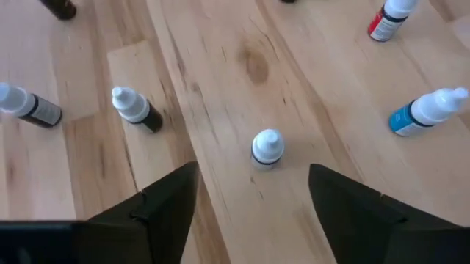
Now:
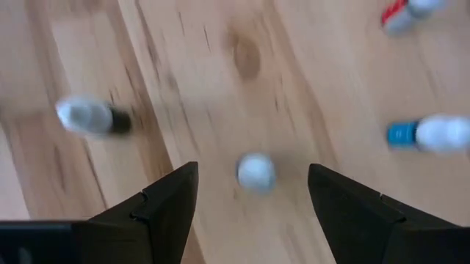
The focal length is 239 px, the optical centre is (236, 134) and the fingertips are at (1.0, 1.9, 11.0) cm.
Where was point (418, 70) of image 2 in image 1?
[408, 67]
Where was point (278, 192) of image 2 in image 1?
[291, 176]
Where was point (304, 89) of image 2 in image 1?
[308, 88]
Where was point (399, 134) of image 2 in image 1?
[398, 119]
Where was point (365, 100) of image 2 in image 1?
[364, 94]
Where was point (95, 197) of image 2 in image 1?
[129, 183]
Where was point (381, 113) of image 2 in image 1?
[380, 104]
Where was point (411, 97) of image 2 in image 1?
[406, 89]
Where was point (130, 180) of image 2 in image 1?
[159, 168]
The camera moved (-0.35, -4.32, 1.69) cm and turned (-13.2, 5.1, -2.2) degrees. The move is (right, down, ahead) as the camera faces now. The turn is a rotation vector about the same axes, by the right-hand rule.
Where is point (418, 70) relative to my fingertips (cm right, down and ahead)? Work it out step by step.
Same point in image 1: (408, 67)
Lens distortion: small
Corrected for the turn = (408, 67) rotated by (13.2, -5.1, 2.2) degrees = (395, 15)
Disparity in y = 15 - 70 = -55 px
Pixels from centre = 15 - 134 = -119 px
Depth = (focal length * move down - pixels from centre * move ahead) / disparity = (239 * (-4.32) - (-119) * 1.69) / (-55) = (-1032.48 - (-201.11)) / (-55) = -831.37 / (-55) = 15.1 cm
Right of the camera ≈ 11.7 cm
Down from the camera ≈ -4.1 cm
Offset = (right, down, depth) - fingertips = (11.7, -4.1, 15.1) - (1.0, 1.9, 11.0) = (10.7, -6.0, 4.1) cm
Between the fingers? no
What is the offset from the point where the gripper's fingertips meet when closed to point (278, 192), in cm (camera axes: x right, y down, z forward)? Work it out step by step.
Same point in image 1: (291, 176)
Lens distortion: small
Corrected for the turn = (291, 176) rotated by (13.2, -5.1, 2.2) degrees = (268, 122)
Disparity in y = 122 - 192 = -70 px
Pixels from centre = 122 - 134 = -12 px
Depth = (focal length * move down - pixels from centre * move ahead) / disparity = (239 * (-4.32) - (-12) * 1.69) / (-70) = (-1032.48 - (-20.28)) / (-70) = -1012.2 / (-70) = 14.5 cm
Right of the camera = (x - centre x) * depth / focal length = (278 - 236) * 14.5 / 239 = 2.5 cm
Down from the camera = (y - centre y) * depth / focal length = (192 - 134) * 14.5 / 239 = 3.5 cm
Offset = (right, down, depth) - fingertips = (2.5, 3.5, 14.5) - (1.0, 1.9, 11.0) = (1.5, 1.6, 3.5) cm
Between the fingers? no
